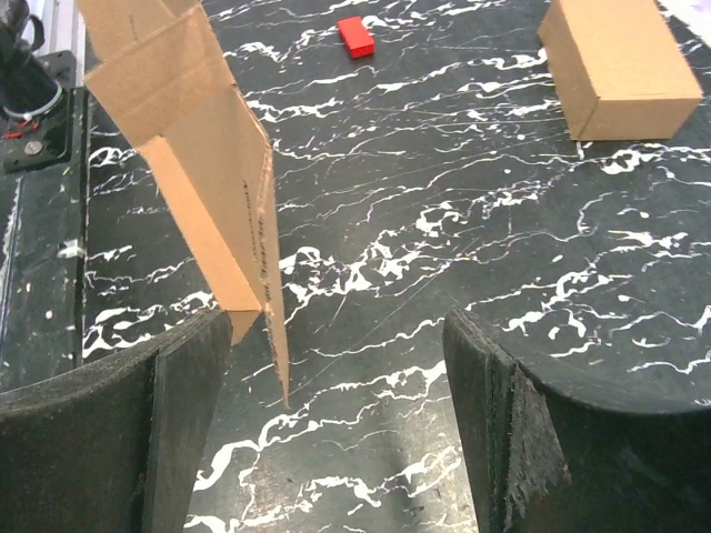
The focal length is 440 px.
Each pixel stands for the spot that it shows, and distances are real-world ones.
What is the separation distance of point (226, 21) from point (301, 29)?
0.355 feet

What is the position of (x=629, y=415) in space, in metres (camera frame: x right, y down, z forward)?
(0.034, 0.018, 0.054)

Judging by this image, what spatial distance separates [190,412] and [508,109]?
45.5cm

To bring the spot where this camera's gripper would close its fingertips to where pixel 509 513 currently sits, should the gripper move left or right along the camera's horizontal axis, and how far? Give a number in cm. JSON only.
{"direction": "right", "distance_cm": 4.1}

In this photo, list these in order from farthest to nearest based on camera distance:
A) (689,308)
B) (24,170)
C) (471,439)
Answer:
1. (24,170)
2. (689,308)
3. (471,439)

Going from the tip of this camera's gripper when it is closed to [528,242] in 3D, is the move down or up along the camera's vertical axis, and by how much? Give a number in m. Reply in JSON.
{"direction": "up", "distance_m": 0.041}

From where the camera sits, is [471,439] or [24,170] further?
[24,170]

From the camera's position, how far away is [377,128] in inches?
18.25

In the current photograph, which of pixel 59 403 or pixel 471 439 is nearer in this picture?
pixel 59 403

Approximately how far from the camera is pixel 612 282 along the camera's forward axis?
0.361m

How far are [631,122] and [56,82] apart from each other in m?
0.626

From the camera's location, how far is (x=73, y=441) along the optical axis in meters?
0.066

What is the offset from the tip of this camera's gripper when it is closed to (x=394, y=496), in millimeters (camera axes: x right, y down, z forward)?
(35, 138, 148)

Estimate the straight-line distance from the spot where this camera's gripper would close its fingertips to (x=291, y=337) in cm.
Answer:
21.8

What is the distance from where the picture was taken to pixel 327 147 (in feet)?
1.498

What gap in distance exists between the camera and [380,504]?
0.296 m

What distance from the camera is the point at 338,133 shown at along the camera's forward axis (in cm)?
46.4

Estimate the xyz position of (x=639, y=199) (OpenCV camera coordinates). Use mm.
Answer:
(260, -66, 398)

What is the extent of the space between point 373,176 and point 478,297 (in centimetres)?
15.9

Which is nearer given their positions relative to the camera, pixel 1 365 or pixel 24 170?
pixel 1 365

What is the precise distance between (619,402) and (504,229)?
1.128 ft

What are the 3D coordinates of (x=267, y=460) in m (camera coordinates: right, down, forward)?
(-0.065, 0.137, 0.315)

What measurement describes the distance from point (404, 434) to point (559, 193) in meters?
0.262

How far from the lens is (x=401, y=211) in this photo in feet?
1.345

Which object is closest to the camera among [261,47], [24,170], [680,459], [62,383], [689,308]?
[680,459]

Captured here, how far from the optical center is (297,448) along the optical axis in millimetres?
318

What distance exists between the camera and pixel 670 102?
15.36 inches
